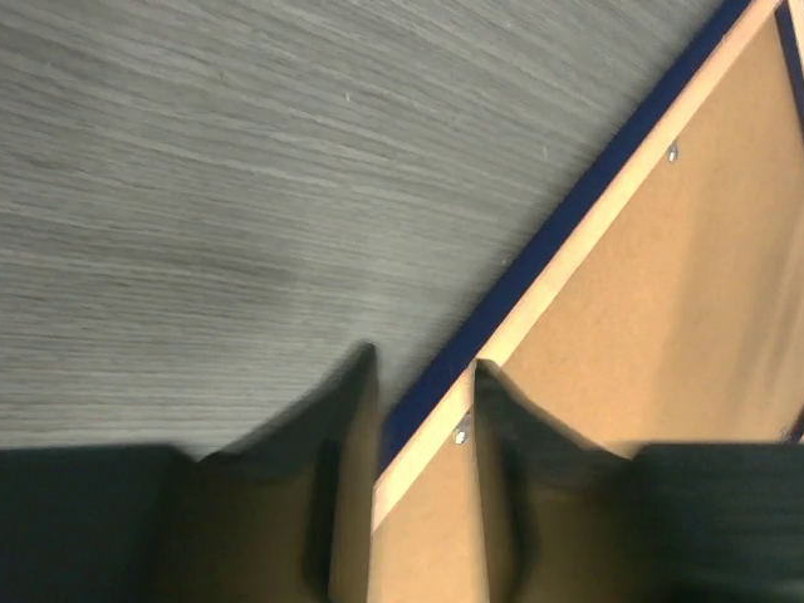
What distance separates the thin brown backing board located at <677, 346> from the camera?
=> 32.0cm
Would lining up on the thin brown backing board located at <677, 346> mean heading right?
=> Yep
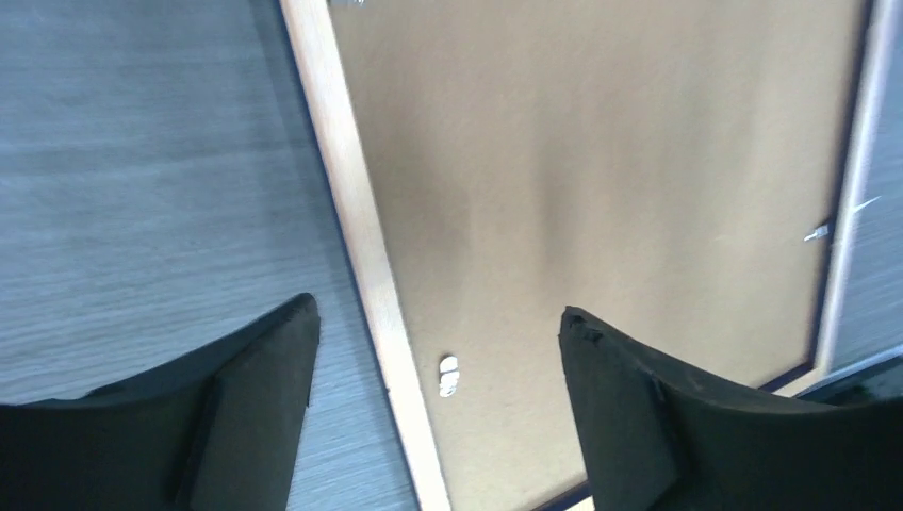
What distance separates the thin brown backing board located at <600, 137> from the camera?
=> 22.8cm
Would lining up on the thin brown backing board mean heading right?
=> Yep
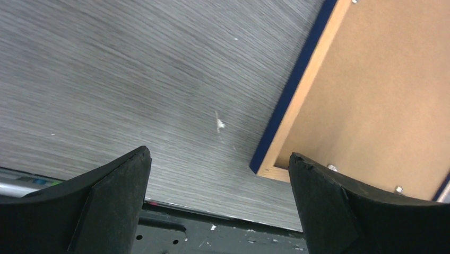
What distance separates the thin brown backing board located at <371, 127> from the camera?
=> 30.7cm
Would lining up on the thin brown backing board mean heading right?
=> Yep
